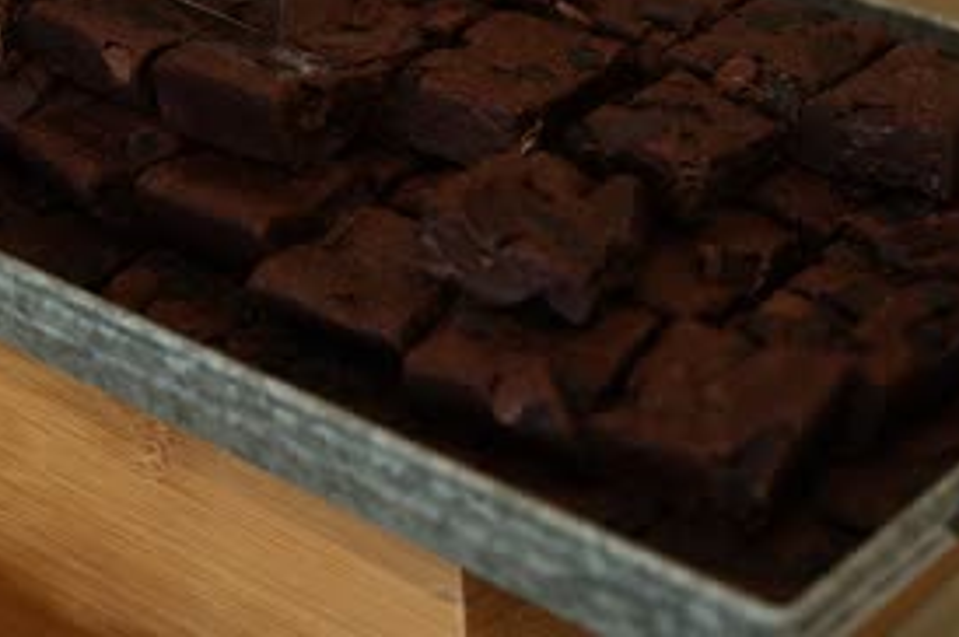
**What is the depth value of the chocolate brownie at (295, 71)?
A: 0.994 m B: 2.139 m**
A

